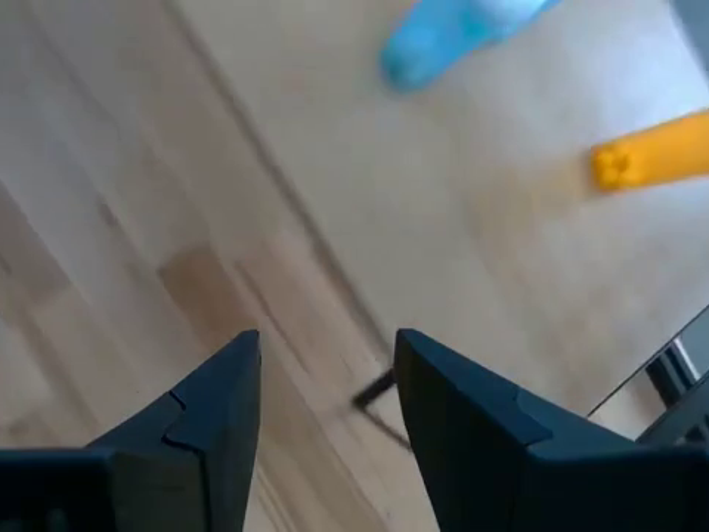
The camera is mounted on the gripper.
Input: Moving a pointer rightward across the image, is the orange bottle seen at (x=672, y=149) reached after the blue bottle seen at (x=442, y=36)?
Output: yes
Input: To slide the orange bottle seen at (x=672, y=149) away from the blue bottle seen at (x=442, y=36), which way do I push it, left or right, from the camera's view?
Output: right
